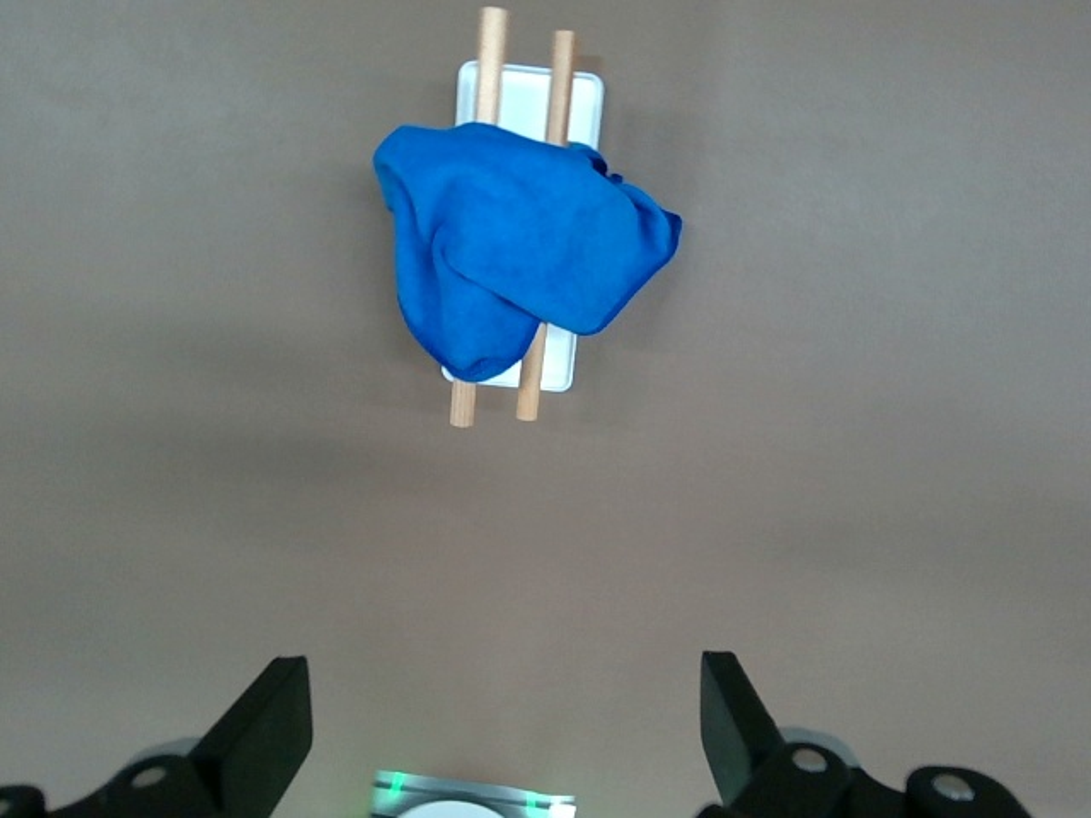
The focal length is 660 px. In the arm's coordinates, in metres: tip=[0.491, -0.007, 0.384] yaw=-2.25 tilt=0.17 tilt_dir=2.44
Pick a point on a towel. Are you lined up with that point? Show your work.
Towel: at (517, 229)
Where the gripper would land: (536, 398)
Error right in the picture ≈ -0.008 m
Error up in the picture ≈ 0.110 m
Picture right, in the arm's axes = (cos(yaw), sin(yaw)) = (cos(-2.25), sin(-2.25)) = (-0.628, -0.778)
Picture up, in the arm's axes = (-sin(yaw), cos(yaw)) = (0.778, -0.628)
Move = error right · picture right + error up · picture up = -0.008 · (-0.628, -0.778) + 0.110 · (0.778, -0.628) = (0.091, -0.063) m
Target = tip + move = (0.491, -0.007) + (0.091, -0.063) = (0.582, -0.070) m
Distance to move = √(0.091² + (-0.063)²) = 0.111 m
Lined up (within 0.02 m)? 0.111 ≥ 0.02, so no
